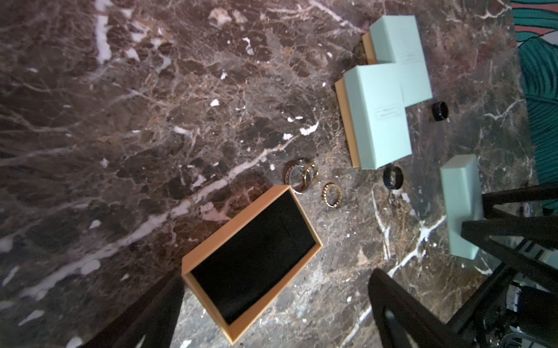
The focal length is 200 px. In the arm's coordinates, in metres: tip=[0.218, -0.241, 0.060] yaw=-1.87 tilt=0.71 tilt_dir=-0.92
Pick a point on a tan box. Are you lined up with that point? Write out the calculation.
Tan box: at (233, 329)
Going straight down, the gripper lands at: (255, 262)
Error right in the image ≈ -0.014 m
Error up in the image ≈ -0.030 m
Image right, in the arm's axes = (cos(yaw), sin(yaw)) = (cos(-1.87), sin(-1.87)) = (-0.295, -0.956)
Image up, in the arm's axes = (-sin(yaw), cos(yaw)) = (0.956, -0.295)
Move = error right · image right + error up · image up = -0.014 · (-0.295, -0.956) + (-0.030) · (0.956, -0.295) = (-0.025, 0.022) m
Target = tip + move = (0.218, -0.241) + (-0.025, 0.022) = (0.193, -0.219) m
Length of the move = √((-0.025)² + 0.022²) = 0.033 m
Lined up (within 0.02 m)? 0.033 ≥ 0.02, so no
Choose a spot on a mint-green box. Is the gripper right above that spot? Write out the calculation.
Mint-green box: at (373, 85)
Going straight down, the gripper lands at: (255, 262)
Error right in the image ≈ 0.098 m
Error up in the image ≈ 0.120 m
Image right, in the arm's axes = (cos(yaw), sin(yaw)) = (cos(-1.87), sin(-1.87)) = (-0.295, -0.956)
Image up, in the arm's axes = (-sin(yaw), cos(yaw)) = (0.956, -0.295)
Move = error right · image right + error up · image up = 0.098 · (-0.295, -0.956) + 0.120 · (0.956, -0.295) = (0.086, -0.129) m
Target = tip + move = (0.218, -0.241) + (0.086, -0.129) = (0.304, -0.370) m
Length of the move = √(0.086² + (-0.129)²) = 0.155 m
Lined up (within 0.02 m)? 0.155 ≥ 0.02, so no
